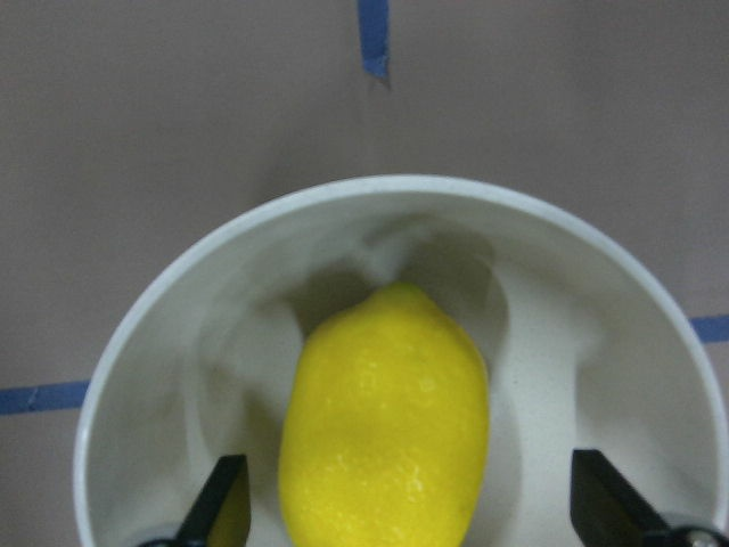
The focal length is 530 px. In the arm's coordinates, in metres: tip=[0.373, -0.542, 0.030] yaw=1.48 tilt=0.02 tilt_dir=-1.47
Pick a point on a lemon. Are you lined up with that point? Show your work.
Lemon: at (387, 427)
Going straight down, the gripper lands at: (405, 464)
Offset right in the image ≈ -0.006 m
Offset up in the image ≈ 0.023 m
Image right, in the arm's axes = (cos(yaw), sin(yaw)) = (cos(1.48), sin(1.48)) = (0.091, 0.996)
Image up, in the arm's axes = (-sin(yaw), cos(yaw)) = (-0.996, 0.091)
Move = offset right × image right + offset up × image up = -0.006 × (0.091, 0.996) + 0.023 × (-0.996, 0.091) = (-0.023, -0.004) m
Goal = tip + move = (0.373, -0.542) + (-0.023, -0.004) = (0.350, -0.546) m
Distance to move = √((-0.023)² + (-0.004)²) = 0.023 m
Lined up (within 0.02 m)? 0.023 ≥ 0.02, so no
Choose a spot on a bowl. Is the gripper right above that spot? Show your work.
Bowl: at (149, 342)
Going straight down, the gripper lands at: (405, 464)
Offset right in the image ≈ -0.062 m
Offset up in the image ≈ 0.047 m
Image right, in the arm's axes = (cos(yaw), sin(yaw)) = (cos(1.48), sin(1.48)) = (0.091, 0.996)
Image up, in the arm's axes = (-sin(yaw), cos(yaw)) = (-0.996, 0.091)
Move = offset right × image right + offset up × image up = -0.062 × (0.091, 0.996) + 0.047 × (-0.996, 0.091) = (-0.052, -0.057) m
Goal = tip + move = (0.373, -0.542) + (-0.052, -0.057) = (0.321, -0.599) m
Distance to move = √((-0.052)² + (-0.057)²) = 0.077 m
Lined up (within 0.02 m)? 0.077 ≥ 0.02, so no
